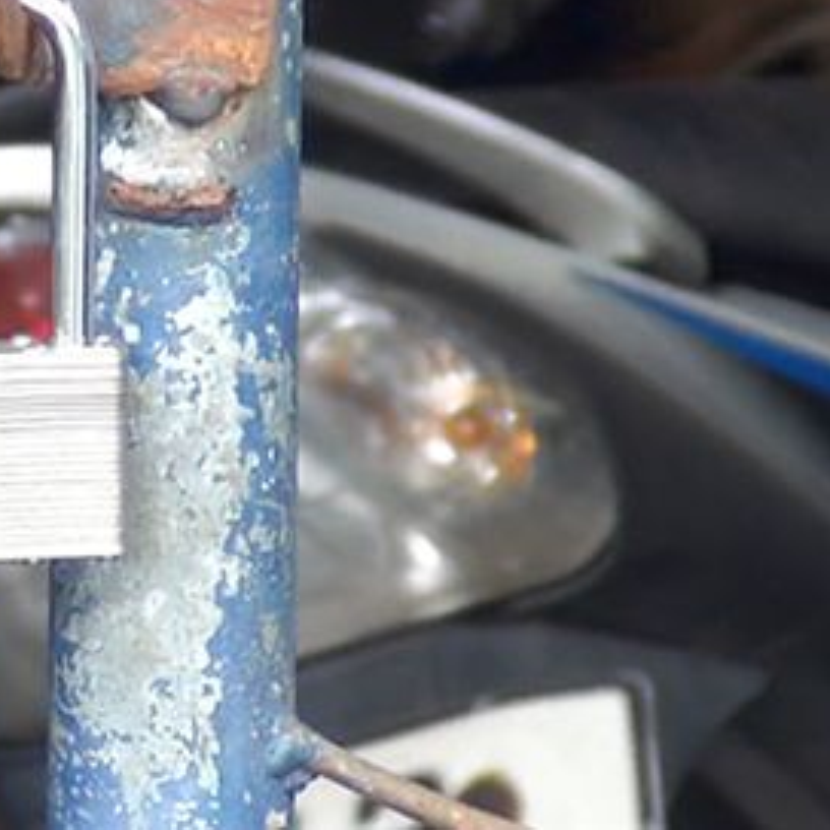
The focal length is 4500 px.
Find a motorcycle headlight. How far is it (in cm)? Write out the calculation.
Pixel: (431, 462)
Edge pixels: (321, 251), (492, 599)
Size in the image = √((492 − 321)² + (599 − 251)²) = 388 px
True size ≈ 10.9 cm
Distance from the camera = focal length × true size / size in the image = 4500 × 10.9 / 388 = 126.4 cm
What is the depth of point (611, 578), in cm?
125.8
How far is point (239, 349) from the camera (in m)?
0.843
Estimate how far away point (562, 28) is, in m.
1.695
